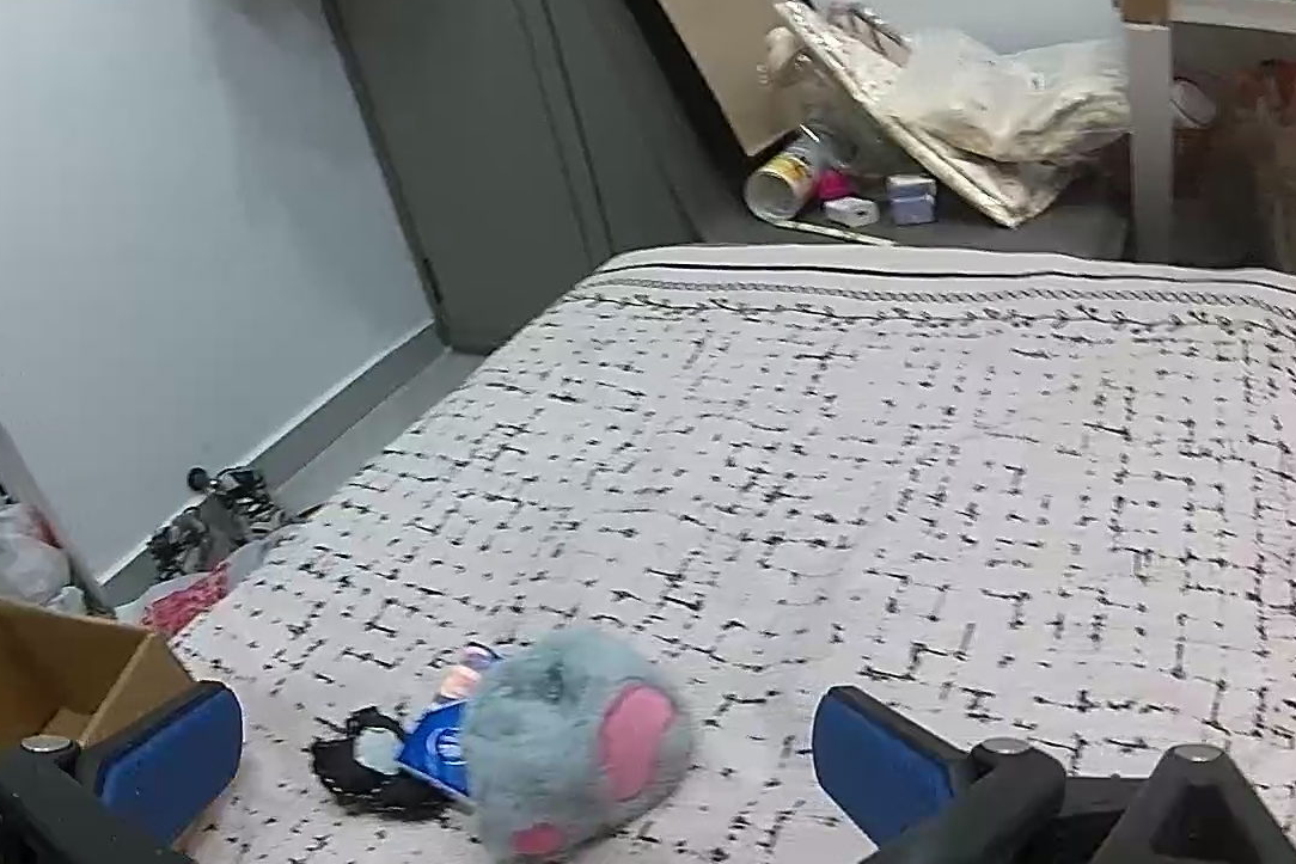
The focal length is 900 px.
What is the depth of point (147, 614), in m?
1.27
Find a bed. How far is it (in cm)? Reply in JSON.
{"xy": [918, 454], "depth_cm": 48.3}
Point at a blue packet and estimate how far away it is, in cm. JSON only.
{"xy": [436, 747], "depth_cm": 39.8}
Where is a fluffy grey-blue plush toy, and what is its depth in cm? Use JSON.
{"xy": [578, 741], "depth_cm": 32.4}
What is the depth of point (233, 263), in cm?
154.1
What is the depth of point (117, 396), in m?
1.41
